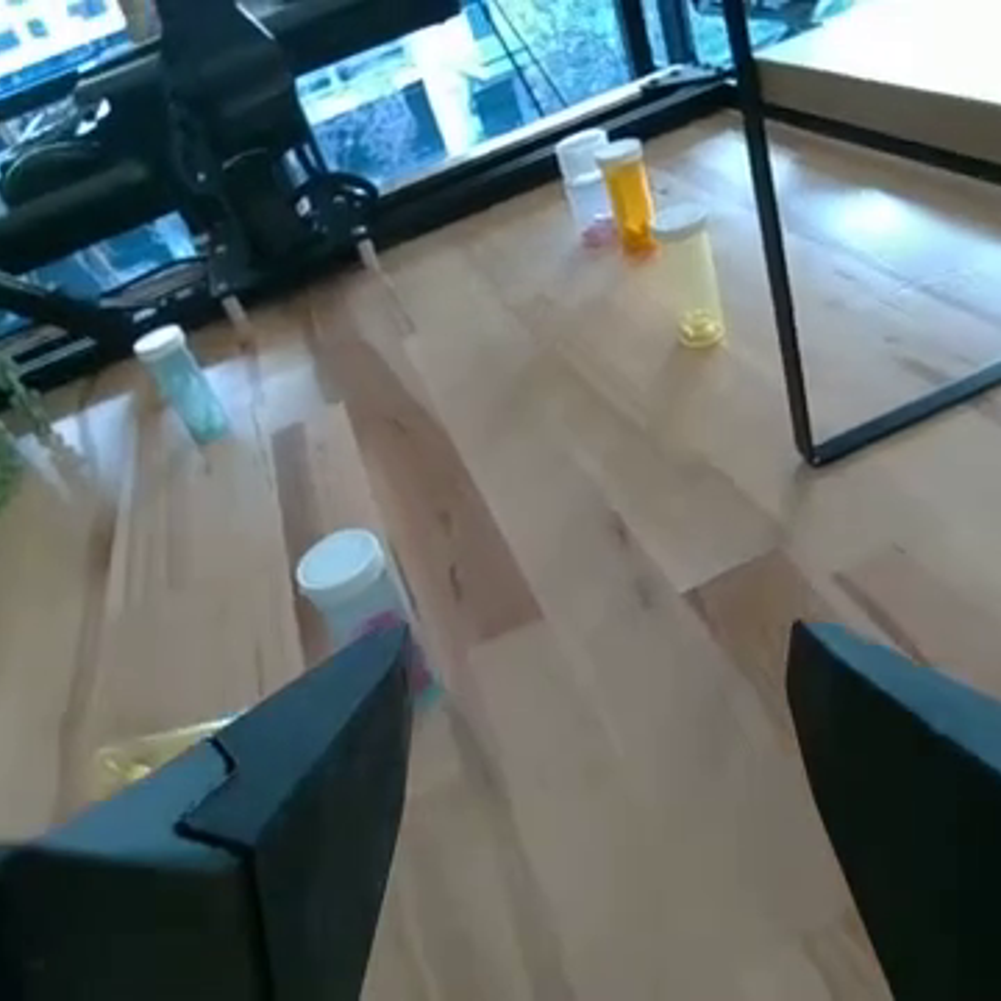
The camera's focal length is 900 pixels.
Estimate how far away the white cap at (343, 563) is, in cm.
26.5
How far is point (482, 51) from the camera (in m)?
3.037
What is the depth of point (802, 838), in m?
0.225
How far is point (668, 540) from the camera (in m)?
0.330
